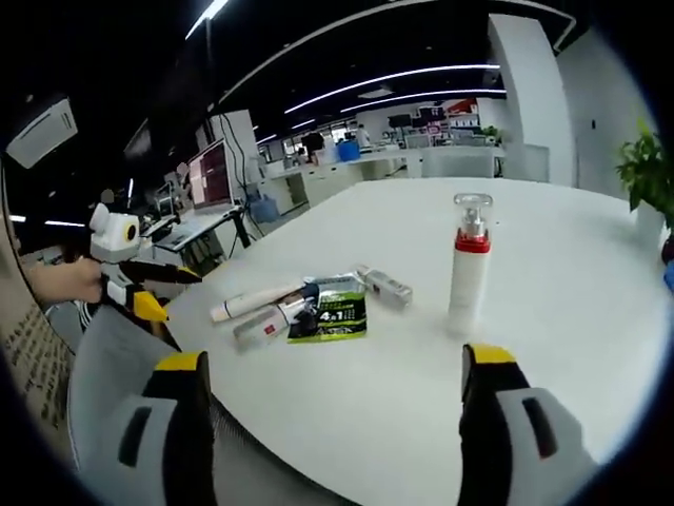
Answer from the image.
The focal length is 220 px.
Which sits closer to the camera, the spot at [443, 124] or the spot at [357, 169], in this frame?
the spot at [357, 169]
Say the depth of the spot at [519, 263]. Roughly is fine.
around 0.3 meters
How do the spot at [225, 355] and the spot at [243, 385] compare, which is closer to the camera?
the spot at [243, 385]
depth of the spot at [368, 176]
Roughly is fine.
around 3.1 meters
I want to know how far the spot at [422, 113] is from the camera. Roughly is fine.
around 3.9 meters
